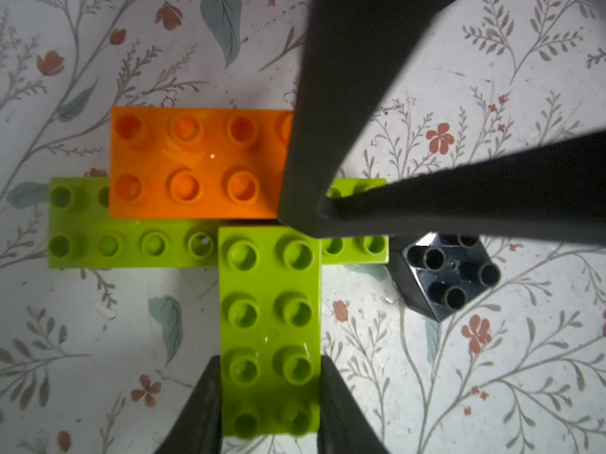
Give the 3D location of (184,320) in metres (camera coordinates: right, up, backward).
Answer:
(-0.050, -0.036, -0.101)

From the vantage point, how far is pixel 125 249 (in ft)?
0.256

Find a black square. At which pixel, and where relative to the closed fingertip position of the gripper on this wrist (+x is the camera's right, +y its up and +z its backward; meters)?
[448, 270], offset (0.067, 0.034, -0.011)

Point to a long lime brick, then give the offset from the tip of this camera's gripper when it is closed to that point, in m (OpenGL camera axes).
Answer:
(133, 244), offset (-0.045, 0.044, 0.017)

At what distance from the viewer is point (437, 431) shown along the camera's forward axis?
0.121m

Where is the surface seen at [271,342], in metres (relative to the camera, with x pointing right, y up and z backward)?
(-0.010, -0.033, -0.076)

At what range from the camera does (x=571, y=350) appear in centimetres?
13.3

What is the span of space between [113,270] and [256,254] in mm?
69

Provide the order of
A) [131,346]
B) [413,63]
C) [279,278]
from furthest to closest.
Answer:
[413,63], [131,346], [279,278]

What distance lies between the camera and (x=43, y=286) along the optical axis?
0.302 ft

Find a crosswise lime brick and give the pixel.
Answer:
[269, 307]

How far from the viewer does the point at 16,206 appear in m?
0.091

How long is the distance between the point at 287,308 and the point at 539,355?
0.129 metres

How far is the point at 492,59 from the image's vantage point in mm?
129

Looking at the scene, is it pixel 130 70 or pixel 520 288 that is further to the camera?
pixel 520 288

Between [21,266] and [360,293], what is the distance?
14.1cm

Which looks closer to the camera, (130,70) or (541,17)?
(130,70)

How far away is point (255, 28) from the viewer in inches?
4.28

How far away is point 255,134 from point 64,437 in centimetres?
13.5

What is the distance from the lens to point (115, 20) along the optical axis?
9.9 centimetres
